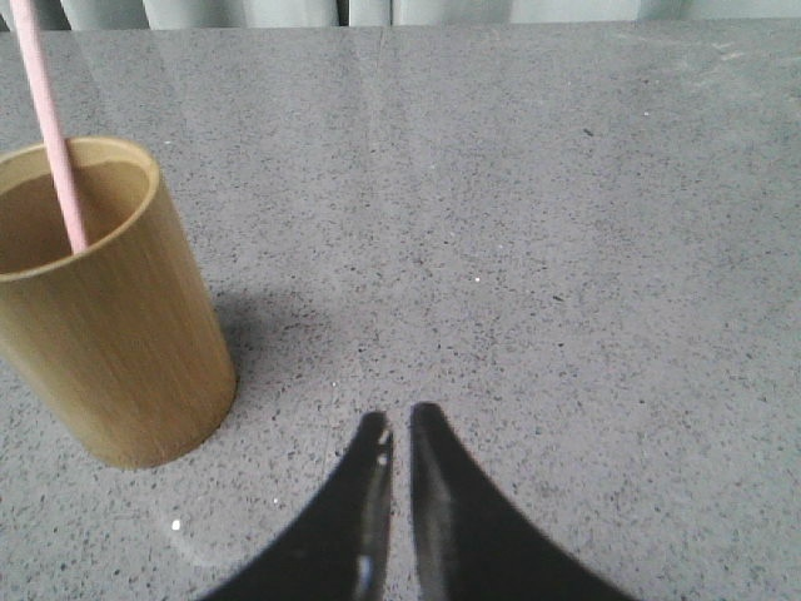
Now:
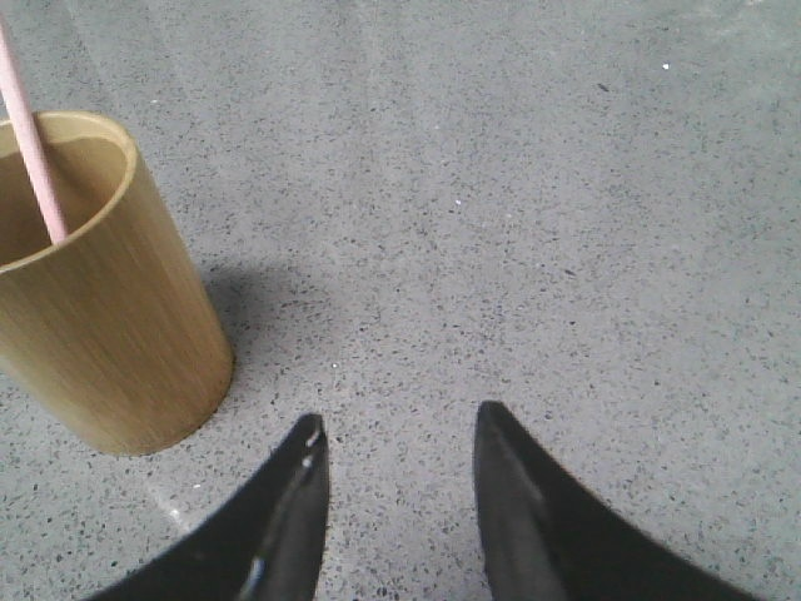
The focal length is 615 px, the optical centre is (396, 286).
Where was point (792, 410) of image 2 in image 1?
[771, 426]
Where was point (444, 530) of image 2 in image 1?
hidden
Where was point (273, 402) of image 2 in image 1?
[274, 418]
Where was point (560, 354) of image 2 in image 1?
[549, 374]
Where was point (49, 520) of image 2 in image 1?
[55, 530]
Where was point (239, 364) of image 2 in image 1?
[242, 383]
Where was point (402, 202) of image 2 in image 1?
[399, 233]
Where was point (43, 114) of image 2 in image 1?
[74, 140]
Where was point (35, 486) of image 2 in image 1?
[42, 497]
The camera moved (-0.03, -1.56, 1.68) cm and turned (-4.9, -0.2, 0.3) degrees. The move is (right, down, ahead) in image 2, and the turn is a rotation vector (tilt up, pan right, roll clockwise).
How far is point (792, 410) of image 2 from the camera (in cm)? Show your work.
In image 1: (771, 426)
Lens distortion: small
Corrected for the turn = (771, 426) rotated by (4.9, 0.2, -0.3) degrees = (769, 370)
Parallax in y = 370 - 410 = -40 px
Pixels from centre = 370 - 286 = 84 px
Depth = (focal length * move down - pixels from centre * move ahead) / parallax = (615 * (-1.56) - 84 * 1.68) / (-40) = (-959.4 - 141.12) / (-40) = -1100.52 / (-40) = 27.5 cm
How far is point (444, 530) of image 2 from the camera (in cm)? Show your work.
In image 1: hidden, so can't triangulate
Estimated depth: about 25.5 cm
